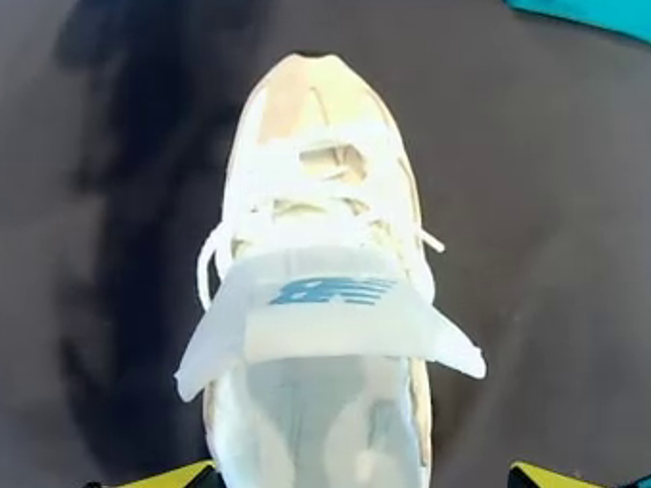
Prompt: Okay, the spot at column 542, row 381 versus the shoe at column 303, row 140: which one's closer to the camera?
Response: the shoe at column 303, row 140

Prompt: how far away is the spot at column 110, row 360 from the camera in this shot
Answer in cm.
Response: 22.7 cm

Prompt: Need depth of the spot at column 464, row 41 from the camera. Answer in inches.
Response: 10.3 in

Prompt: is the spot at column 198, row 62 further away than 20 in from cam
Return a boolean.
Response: false

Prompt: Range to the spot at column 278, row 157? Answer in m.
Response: 0.164 m

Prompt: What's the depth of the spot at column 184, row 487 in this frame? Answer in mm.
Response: 87 mm

